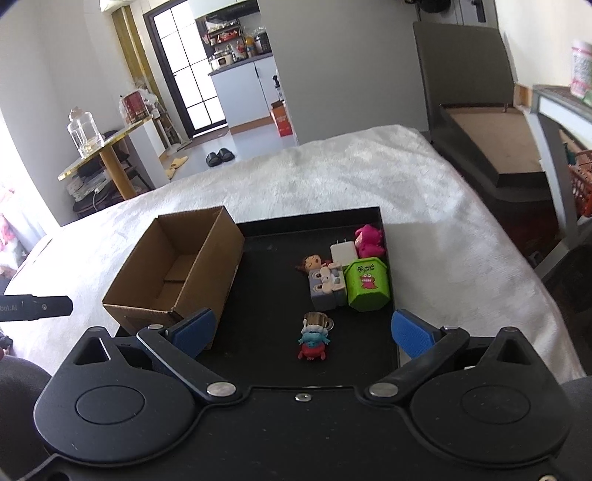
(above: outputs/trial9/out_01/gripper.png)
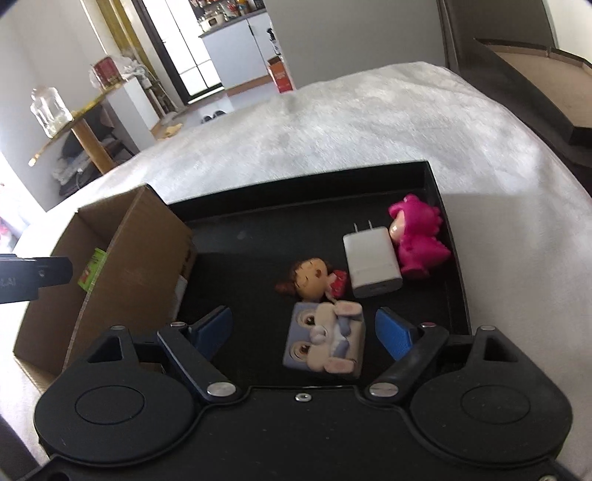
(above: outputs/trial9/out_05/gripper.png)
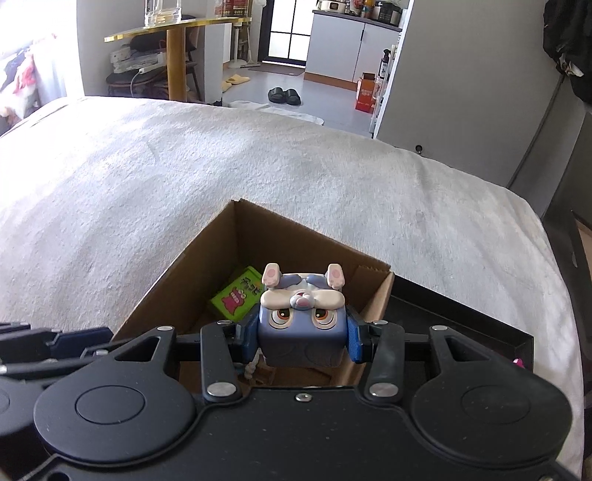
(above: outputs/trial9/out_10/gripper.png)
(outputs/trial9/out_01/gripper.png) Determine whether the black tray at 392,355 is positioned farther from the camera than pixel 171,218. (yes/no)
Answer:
No
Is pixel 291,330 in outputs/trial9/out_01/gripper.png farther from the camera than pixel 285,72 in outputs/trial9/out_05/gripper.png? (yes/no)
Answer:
No
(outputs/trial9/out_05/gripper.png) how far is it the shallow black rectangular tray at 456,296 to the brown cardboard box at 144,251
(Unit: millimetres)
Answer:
233 millimetres
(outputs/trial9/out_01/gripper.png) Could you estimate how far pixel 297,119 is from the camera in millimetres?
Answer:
1619 millimetres
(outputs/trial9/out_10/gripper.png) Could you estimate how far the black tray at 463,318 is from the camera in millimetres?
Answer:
285 millimetres
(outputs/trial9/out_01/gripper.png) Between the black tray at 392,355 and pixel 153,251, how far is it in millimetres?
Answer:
406 millimetres
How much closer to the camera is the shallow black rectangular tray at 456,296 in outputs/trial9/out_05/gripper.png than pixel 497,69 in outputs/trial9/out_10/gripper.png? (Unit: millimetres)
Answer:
789 millimetres
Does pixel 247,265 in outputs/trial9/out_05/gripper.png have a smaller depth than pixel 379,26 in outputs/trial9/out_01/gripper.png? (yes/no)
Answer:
Yes
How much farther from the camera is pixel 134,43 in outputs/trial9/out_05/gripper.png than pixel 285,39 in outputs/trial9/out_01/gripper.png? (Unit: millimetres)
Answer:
812 millimetres
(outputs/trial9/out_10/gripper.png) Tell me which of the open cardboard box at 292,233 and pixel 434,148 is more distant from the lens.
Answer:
Pixel 434,148
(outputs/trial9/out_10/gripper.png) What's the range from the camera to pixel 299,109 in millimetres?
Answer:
1802 millimetres
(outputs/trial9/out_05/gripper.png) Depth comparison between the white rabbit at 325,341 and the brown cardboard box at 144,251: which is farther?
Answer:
The brown cardboard box
